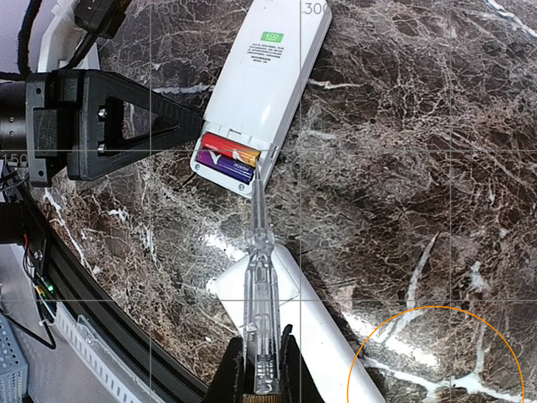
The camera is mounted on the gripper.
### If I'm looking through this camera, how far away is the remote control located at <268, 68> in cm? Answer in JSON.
{"answer_cm": 16.1}

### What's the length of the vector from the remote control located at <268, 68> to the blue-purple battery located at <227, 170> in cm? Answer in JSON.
{"answer_cm": 6.8}

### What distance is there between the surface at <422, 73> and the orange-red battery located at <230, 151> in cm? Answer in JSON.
{"answer_cm": 12.6}

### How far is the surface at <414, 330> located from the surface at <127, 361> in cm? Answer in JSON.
{"answer_cm": 25.6}

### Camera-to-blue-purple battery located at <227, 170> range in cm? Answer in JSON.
{"answer_cm": 17.5}

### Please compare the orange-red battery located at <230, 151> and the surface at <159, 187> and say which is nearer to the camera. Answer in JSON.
{"answer": "orange-red battery located at <230, 151>"}

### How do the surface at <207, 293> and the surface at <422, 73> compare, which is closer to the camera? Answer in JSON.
{"answer": "surface at <422, 73>"}

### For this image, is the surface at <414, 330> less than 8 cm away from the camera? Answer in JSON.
{"answer": false}

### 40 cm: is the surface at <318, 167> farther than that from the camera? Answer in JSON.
{"answer": false}

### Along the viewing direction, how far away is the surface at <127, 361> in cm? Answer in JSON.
{"answer_cm": 23.5}

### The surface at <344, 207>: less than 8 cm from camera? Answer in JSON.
{"answer": false}

